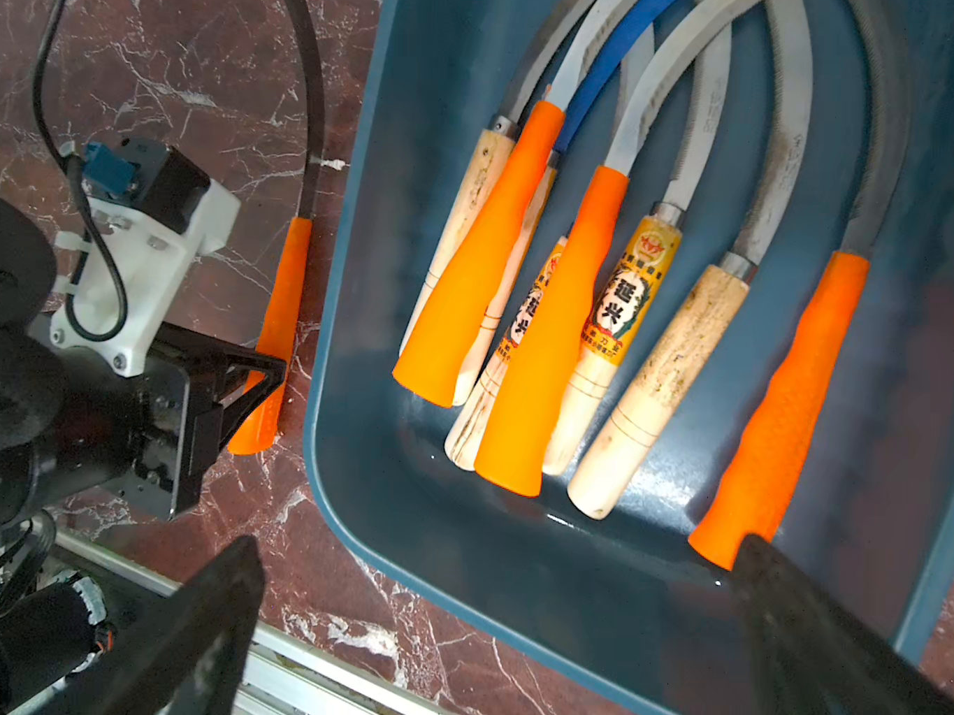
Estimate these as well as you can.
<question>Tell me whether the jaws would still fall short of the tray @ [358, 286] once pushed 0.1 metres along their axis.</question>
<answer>yep</answer>
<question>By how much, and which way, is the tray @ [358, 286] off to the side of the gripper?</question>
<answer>left: 2.7 inches</answer>
